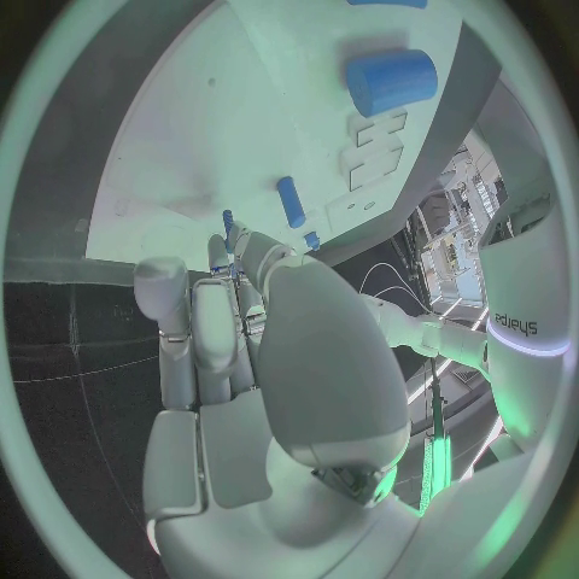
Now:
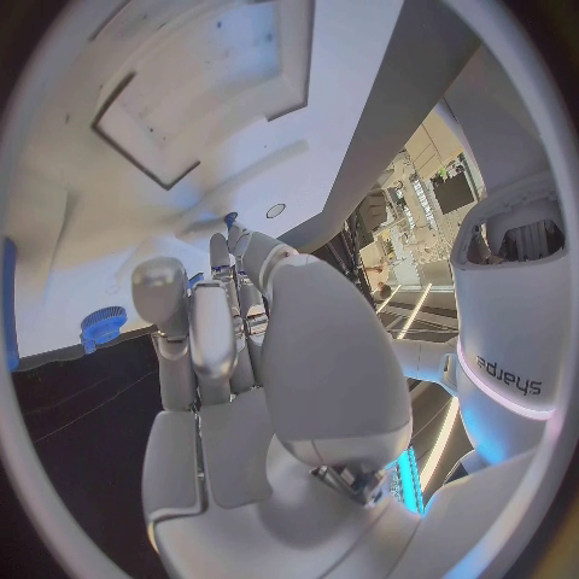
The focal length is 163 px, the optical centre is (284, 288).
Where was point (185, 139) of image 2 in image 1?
[361, 179]
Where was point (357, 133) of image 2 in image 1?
[413, 167]
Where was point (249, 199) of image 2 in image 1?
[360, 199]
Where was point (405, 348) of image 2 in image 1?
[451, 333]
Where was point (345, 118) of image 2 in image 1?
[407, 163]
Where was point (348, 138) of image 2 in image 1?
[408, 170]
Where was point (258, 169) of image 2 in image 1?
[368, 186]
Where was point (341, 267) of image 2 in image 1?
[402, 262]
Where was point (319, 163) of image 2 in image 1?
[393, 183]
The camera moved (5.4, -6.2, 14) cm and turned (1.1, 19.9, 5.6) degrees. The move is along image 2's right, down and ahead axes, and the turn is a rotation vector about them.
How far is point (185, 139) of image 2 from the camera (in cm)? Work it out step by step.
Match in image 1: (361, 179)
Lens distortion: too large to triangulate
Depth ≈ 4.2 cm
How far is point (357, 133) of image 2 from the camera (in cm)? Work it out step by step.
Match in image 1: (413, 167)
Lens distortion: too large to triangulate
Depth ≈ 11.2 cm
